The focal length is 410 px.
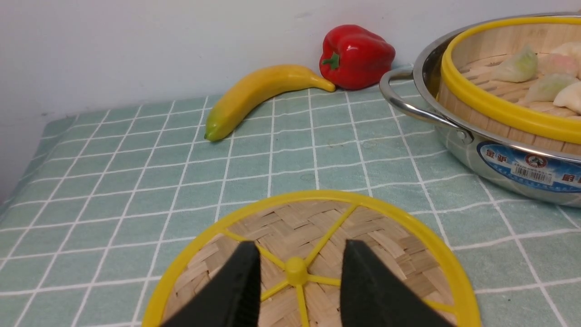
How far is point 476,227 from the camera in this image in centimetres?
29.9

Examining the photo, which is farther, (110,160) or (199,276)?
(110,160)

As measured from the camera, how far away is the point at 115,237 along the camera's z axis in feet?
1.095

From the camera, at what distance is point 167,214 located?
34.8 cm

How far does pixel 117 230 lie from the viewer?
0.339 m

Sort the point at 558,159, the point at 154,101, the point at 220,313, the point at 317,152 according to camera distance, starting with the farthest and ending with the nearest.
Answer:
1. the point at 154,101
2. the point at 317,152
3. the point at 558,159
4. the point at 220,313

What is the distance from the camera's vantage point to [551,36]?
0.423 m

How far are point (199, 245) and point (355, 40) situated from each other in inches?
11.01

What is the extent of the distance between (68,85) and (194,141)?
0.187 meters

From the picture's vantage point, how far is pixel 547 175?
10.90 inches

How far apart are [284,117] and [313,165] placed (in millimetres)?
94

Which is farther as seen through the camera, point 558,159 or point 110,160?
point 110,160

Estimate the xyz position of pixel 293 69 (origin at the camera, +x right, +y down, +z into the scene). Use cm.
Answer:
(0.1, -11.8, 48.9)

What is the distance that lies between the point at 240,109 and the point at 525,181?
27.8cm

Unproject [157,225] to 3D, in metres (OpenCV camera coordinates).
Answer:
(-0.111, 0.047, 0.339)

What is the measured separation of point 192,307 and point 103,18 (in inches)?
17.96

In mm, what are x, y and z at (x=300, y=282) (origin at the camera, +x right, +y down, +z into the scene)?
(5, 73, 262)

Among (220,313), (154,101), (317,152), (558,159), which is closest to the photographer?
(220,313)

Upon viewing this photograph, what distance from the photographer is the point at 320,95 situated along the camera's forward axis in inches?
19.02

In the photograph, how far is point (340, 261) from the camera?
0.904 ft

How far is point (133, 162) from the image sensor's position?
41.7cm

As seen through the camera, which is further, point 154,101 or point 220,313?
point 154,101

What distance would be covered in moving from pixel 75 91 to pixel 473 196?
0.456 meters
